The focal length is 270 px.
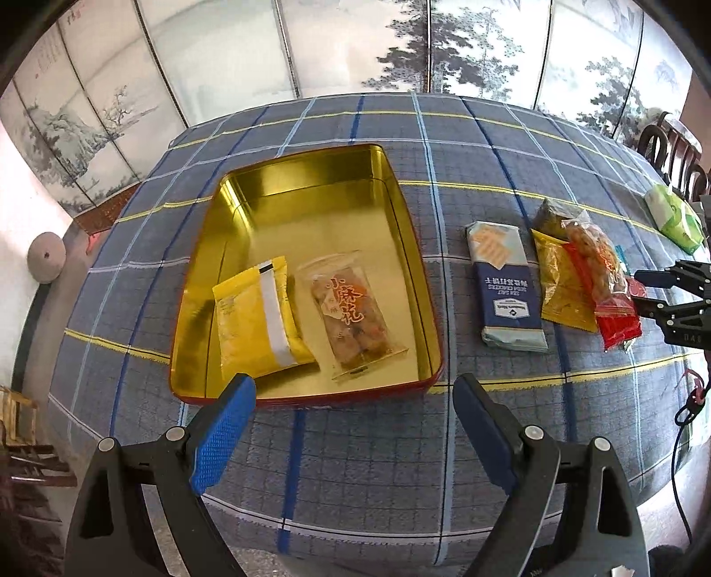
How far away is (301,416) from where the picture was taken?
17.7cm

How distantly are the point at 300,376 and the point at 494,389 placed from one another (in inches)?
5.57

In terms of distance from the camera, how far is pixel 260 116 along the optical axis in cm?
44.2

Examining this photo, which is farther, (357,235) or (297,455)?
(357,235)

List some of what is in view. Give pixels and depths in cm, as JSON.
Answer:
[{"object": "yellow packet", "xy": [257, 320], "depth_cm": 19.1}, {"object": "navy cracker pack", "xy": [507, 289], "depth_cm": 19.1}, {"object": "gold-lined toffee tin", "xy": [402, 208], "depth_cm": 20.7}, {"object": "counter", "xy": [489, 147], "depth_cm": 31.7}]

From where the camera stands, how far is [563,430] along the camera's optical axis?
14.3 centimetres

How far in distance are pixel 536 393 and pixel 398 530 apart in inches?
5.40

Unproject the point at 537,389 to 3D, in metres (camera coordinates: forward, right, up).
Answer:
(0.164, 0.137, -0.066)

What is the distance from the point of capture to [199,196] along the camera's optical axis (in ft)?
1.05

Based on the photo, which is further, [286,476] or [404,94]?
[404,94]

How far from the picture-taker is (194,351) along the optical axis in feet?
0.59

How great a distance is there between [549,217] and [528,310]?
0.11m

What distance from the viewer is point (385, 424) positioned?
17.0 cm

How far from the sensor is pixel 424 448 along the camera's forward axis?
0.16m

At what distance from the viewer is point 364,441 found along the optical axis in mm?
165

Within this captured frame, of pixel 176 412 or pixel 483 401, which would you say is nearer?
pixel 483 401

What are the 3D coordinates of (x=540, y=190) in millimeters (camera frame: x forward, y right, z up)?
(267, 234, 140)

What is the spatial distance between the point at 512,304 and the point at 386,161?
0.542 ft
